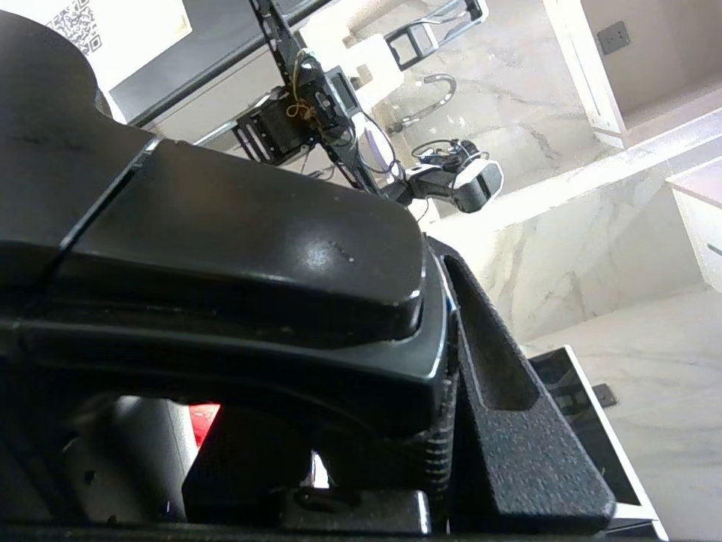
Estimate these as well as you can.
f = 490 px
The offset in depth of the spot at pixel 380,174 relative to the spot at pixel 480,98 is -2.0 feet.
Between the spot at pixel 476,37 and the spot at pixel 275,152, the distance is 3.7 feet.
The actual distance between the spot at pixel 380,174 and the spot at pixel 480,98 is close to 2.7 feet.
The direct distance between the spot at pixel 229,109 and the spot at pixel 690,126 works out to 4.6 feet.
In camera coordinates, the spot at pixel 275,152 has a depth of 3.9 feet.
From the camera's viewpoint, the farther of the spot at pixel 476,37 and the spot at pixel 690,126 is the spot at pixel 476,37.
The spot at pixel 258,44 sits 4.8 feet from the camera.
